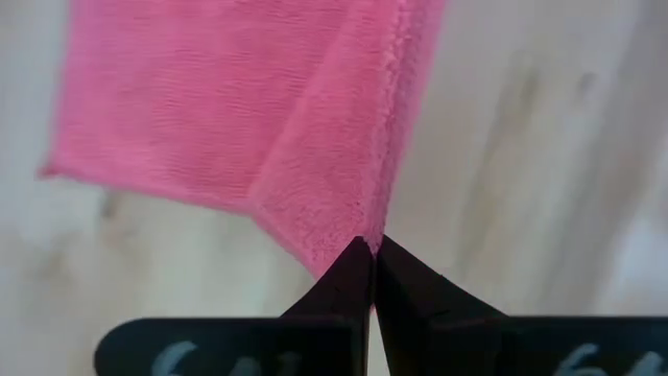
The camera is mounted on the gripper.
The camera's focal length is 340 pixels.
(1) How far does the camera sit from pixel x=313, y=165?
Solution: 16.6 centimeters
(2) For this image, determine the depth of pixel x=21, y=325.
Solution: 17.3 centimeters
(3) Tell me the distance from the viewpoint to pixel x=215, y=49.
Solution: 15.7 centimeters
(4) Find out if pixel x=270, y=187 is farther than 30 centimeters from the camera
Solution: no
